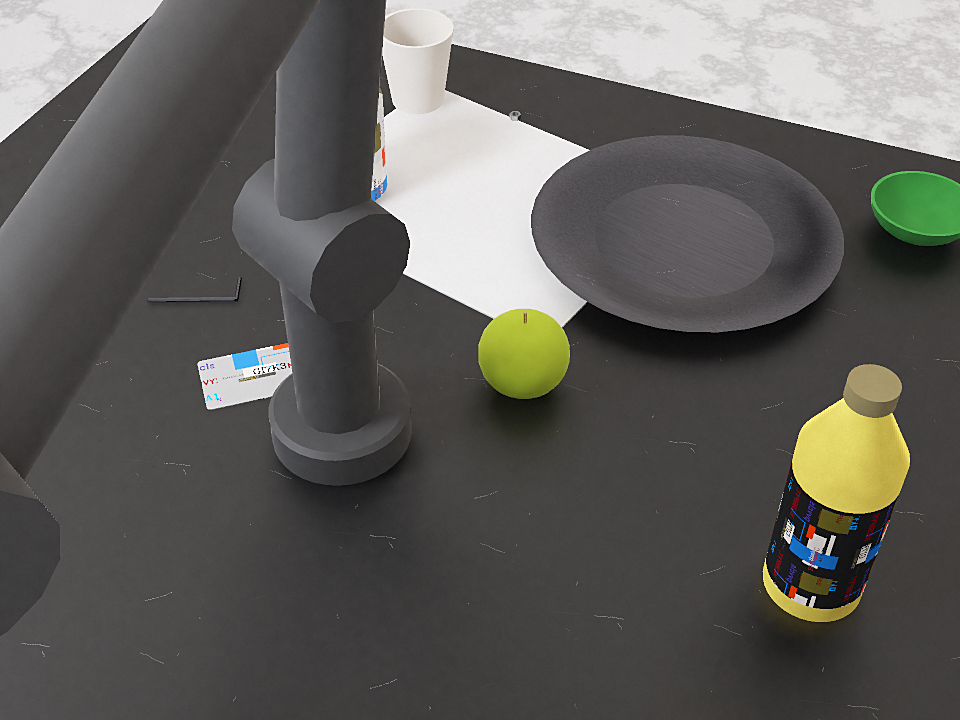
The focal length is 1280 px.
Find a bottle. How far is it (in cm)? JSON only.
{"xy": [838, 500], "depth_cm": 75.1}
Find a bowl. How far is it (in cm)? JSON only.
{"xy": [918, 207], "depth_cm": 113.9}
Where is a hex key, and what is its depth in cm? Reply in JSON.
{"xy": [201, 298], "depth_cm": 105.2}
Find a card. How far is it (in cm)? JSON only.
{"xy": [244, 376], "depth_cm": 99.2}
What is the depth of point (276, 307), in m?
1.05
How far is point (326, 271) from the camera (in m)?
0.77
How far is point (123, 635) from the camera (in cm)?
82.7
